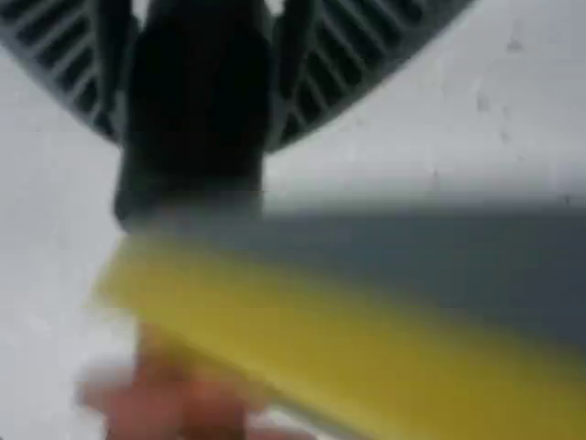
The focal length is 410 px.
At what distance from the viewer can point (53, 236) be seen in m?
0.284

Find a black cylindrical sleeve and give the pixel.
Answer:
(197, 118)

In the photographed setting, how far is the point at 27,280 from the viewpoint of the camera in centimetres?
26.4

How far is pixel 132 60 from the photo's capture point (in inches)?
3.20

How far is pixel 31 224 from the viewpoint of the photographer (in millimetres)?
291
